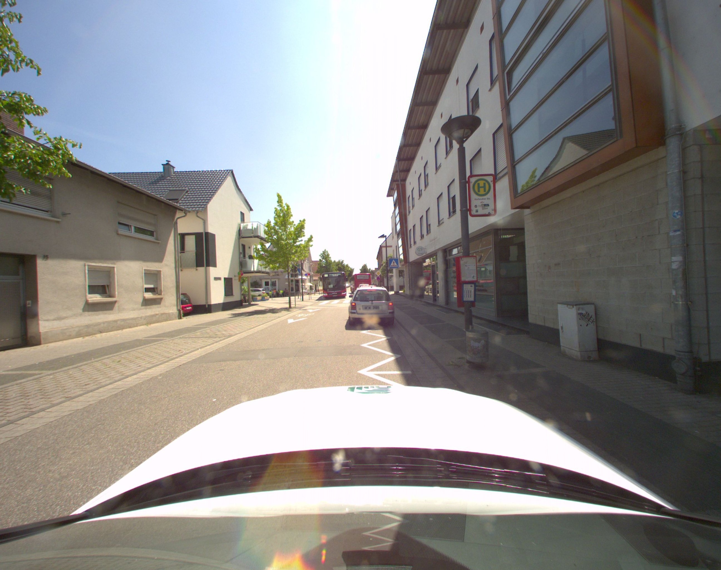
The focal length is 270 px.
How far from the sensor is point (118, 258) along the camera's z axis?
11.2m

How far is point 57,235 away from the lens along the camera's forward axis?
8888mm

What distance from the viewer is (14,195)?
164 inches

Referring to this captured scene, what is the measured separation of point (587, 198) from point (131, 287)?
1586 centimetres

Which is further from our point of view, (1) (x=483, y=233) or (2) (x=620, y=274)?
(1) (x=483, y=233)

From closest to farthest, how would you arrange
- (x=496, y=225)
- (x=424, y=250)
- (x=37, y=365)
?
(x=37, y=365) → (x=496, y=225) → (x=424, y=250)

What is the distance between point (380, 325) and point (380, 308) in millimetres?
775

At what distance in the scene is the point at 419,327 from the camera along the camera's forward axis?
9.15m

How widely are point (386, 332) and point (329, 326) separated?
2529mm

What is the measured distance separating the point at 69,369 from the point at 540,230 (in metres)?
10.7

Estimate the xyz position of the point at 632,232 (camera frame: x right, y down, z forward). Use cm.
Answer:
(399, -75, 404)

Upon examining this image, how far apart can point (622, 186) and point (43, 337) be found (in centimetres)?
1492

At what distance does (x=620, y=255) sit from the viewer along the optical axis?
4.23m

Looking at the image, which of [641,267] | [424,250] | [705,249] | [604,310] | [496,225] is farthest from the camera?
[424,250]

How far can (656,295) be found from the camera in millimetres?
3758

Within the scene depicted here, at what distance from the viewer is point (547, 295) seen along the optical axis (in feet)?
19.7

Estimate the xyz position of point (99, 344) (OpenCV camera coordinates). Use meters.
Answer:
(-8.37, 1.89, 8.48)

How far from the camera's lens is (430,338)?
7347 mm

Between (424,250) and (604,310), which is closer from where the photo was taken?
(604,310)

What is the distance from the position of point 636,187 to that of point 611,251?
0.97 m

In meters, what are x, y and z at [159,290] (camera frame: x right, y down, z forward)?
(-10.31, 0.33, 13.51)

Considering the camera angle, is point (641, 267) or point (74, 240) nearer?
point (641, 267)

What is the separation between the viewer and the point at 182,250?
59.2ft
